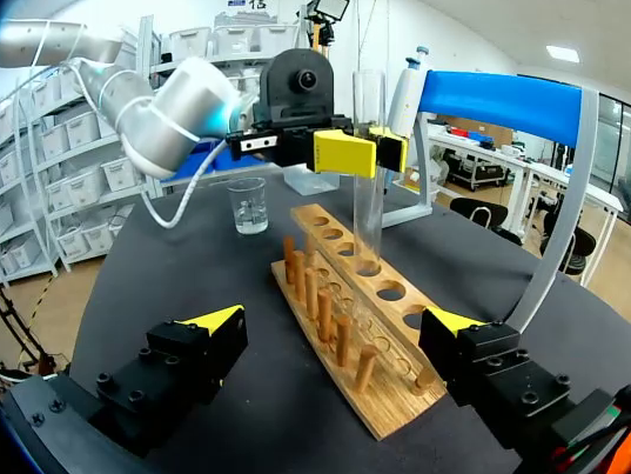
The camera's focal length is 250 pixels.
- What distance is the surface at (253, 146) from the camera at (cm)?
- 18.7cm
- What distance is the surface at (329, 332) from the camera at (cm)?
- 20.3cm
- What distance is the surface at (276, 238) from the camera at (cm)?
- 40.2cm
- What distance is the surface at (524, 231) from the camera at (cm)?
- 160.4cm
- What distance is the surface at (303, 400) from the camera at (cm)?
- 17.3cm
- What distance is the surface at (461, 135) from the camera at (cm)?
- 174.7cm
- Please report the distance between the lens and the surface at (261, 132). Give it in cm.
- 18.7cm
